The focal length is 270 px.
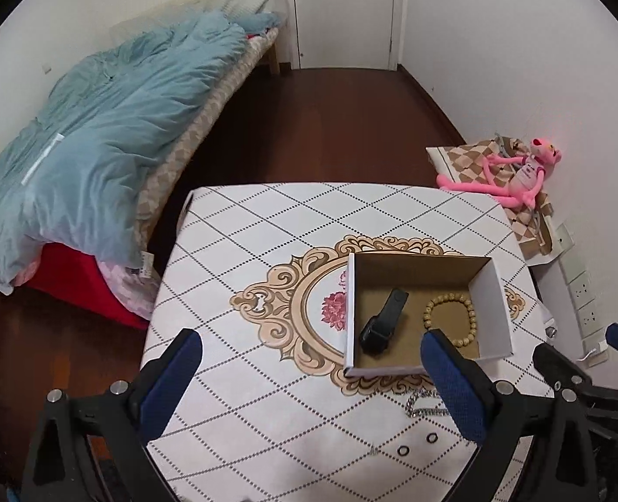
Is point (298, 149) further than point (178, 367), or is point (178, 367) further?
point (298, 149)

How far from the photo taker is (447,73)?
1.153m

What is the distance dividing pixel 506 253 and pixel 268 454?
0.443 metres

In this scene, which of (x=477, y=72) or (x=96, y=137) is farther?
(x=477, y=72)

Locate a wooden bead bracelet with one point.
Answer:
[452, 321]

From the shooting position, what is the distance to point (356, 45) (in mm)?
1776

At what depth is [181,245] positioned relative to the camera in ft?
1.273

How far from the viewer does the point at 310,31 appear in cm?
167.3

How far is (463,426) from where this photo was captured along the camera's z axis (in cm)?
6.4

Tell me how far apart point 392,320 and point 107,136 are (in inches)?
21.42

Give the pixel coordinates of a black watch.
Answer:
(384,321)

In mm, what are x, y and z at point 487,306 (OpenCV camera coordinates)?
(218, 67, 268)

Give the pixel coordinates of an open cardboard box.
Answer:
[500,306]

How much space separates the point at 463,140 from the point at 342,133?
2.159 feet

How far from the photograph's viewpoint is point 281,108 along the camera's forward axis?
1.520 metres

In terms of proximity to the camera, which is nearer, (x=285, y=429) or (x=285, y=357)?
(x=285, y=429)

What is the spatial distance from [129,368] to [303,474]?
2.606 ft

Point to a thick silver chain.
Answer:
(428, 406)

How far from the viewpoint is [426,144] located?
50.10 inches

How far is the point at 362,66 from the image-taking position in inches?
76.59

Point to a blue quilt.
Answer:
(90, 140)

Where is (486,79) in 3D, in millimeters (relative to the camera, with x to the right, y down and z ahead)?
(797, -771, 818)
